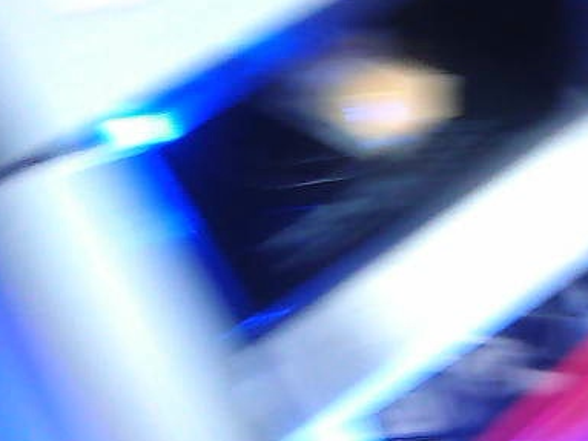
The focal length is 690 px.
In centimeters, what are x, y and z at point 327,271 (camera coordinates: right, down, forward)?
(2.3, 3.4, 47.4)

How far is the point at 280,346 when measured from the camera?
51.9cm

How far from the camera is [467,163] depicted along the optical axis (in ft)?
1.63

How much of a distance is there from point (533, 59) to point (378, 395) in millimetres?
279

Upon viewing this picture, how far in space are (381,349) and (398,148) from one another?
5.79 inches

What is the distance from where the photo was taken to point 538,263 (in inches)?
20.21

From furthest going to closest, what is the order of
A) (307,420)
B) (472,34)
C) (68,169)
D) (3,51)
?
(472,34)
(307,420)
(3,51)
(68,169)

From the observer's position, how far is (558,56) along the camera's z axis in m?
0.50

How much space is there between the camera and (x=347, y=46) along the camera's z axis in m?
0.52

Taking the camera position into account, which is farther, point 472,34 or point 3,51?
point 472,34

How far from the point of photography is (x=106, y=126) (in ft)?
0.92

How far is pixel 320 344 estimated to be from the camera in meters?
0.51

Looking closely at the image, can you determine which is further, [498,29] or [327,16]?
[498,29]

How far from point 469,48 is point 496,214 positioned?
136 mm

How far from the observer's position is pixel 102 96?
11.34 inches

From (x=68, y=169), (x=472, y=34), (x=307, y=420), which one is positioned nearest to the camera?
(x=68, y=169)

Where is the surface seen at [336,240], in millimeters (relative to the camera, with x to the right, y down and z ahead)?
(30, 14, 485)

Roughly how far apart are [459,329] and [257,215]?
0.17 metres

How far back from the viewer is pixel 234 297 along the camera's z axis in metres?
0.48

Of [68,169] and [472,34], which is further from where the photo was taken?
[472,34]

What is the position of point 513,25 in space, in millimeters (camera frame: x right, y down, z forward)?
(170, -151, 527)

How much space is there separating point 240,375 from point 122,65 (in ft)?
0.85

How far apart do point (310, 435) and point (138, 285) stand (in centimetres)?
21.7
